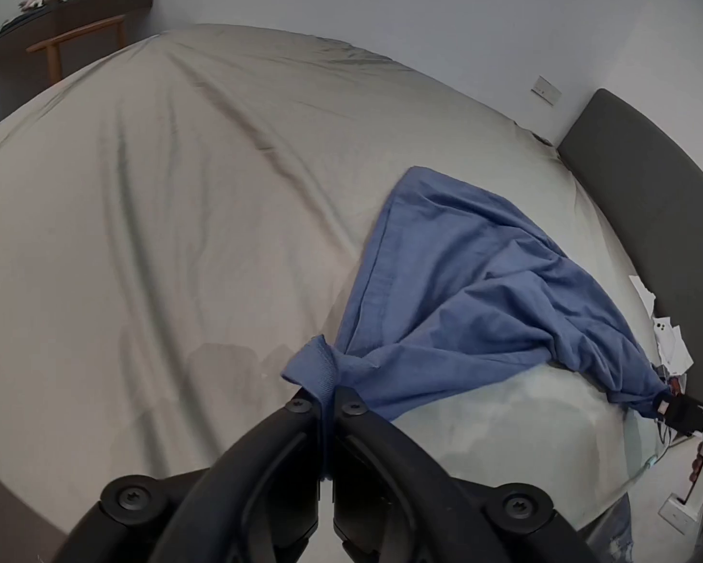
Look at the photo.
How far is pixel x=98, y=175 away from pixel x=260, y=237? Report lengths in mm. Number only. 219
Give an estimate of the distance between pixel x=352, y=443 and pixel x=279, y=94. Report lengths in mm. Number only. 534
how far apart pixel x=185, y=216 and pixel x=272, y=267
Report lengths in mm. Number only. 99
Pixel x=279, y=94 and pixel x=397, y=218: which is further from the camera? pixel x=279, y=94
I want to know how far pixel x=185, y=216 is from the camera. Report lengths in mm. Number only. 218
